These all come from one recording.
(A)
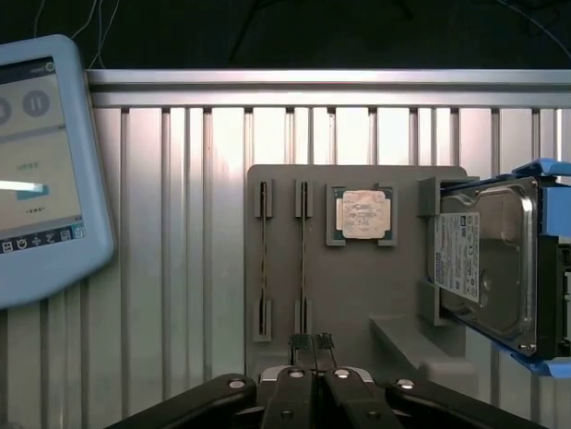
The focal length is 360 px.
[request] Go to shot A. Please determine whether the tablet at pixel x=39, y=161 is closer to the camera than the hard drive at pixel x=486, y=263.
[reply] no
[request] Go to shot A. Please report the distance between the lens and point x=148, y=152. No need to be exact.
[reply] approx. 14 inches
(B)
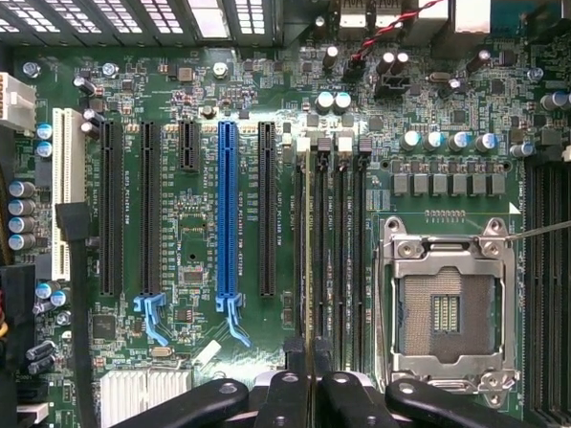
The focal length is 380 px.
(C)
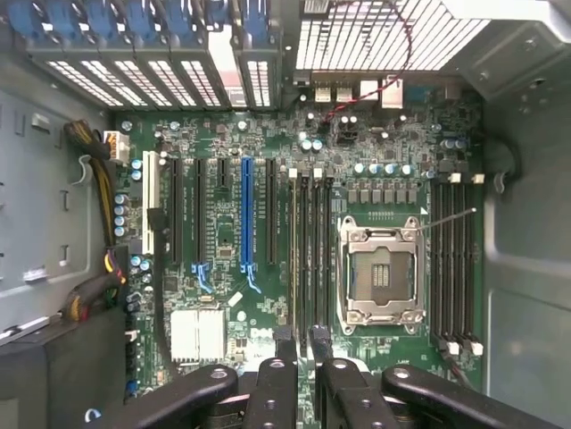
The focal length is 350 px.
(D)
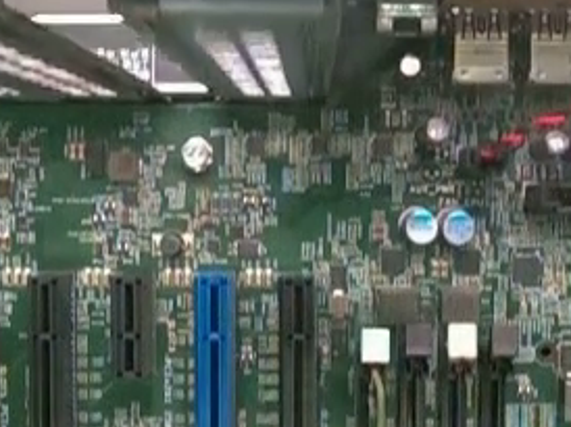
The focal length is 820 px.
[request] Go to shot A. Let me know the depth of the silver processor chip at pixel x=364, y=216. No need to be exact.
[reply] approx. 13 inches
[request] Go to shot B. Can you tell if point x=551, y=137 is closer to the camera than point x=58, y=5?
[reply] no
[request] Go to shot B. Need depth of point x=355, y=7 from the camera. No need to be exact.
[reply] approx. 7 inches
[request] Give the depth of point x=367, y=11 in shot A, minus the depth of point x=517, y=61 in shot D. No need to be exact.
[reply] 38 inches
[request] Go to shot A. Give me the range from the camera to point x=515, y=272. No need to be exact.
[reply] approx. 8 inches
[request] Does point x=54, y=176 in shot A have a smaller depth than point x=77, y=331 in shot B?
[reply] no
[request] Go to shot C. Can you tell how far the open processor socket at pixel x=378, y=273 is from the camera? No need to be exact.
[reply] approx. 12 inches
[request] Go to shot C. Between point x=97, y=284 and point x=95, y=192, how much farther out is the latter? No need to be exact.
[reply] approx. 2 inches
